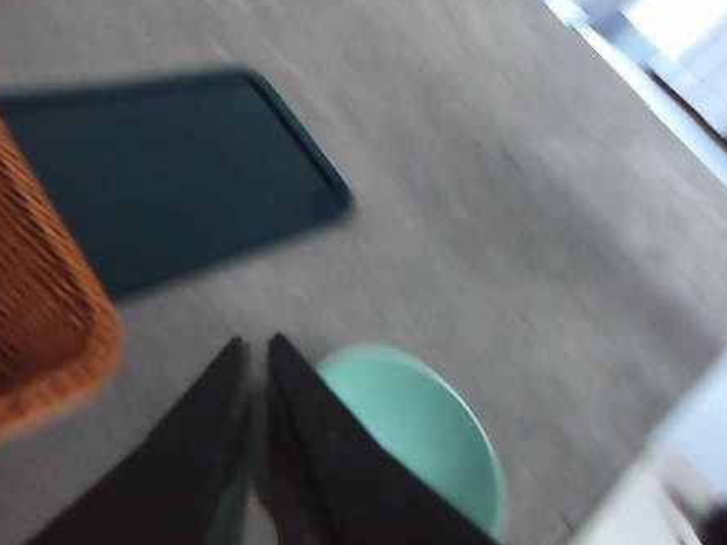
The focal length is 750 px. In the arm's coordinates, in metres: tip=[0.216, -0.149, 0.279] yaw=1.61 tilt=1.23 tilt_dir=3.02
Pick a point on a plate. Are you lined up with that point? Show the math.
Plate: at (167, 168)
Where the gripper would land, going straight down: below the image
Gap right in the image ≈ 0.033 m
Gap up in the image ≈ 0.312 m
Image right, in the arm's axes = (cos(yaw), sin(yaw)) = (cos(1.61), sin(1.61)) = (-0.039, 0.999)
Image up, in the arm's axes = (-sin(yaw), cos(yaw)) = (-0.999, -0.039)
Move = gap right × image right + gap up × image up = 0.033 × (-0.039, 0.999) + 0.312 × (-0.999, -0.039) = (-0.313, 0.021) m
Target = tip + move = (0.216, -0.149) + (-0.313, 0.021) = (-0.097, -0.128) m
Length of the move = √((-0.313)² + 0.021²) = 0.314 m
Lined up (within 0.02 m)? 0.314 ≥ 0.02, so no
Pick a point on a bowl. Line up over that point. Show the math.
Bowl: at (422, 435)
Where the gripper would land, going straight down: below the image
Gap right in the image ≈ 0.200 m
Gap up in the image ≈ 0.148 m
Image right, in the arm's axes = (cos(yaw), sin(yaw)) = (cos(1.61), sin(1.61)) = (-0.039, 0.999)
Image up, in the arm's axes = (-sin(yaw), cos(yaw)) = (-0.999, -0.039)
Move = gap right × image right + gap up × image up = 0.200 × (-0.039, 0.999) + 0.148 × (-0.999, -0.039) = (-0.156, 0.194) m
Target = tip + move = (0.216, -0.149) + (-0.156, 0.194) = (0.060, 0.045) m
Length of the move = √((-0.156)² + 0.194²) = 0.249 m
Lined up before moving (within 0.02 m)? 0.249 ≥ 0.02, so no
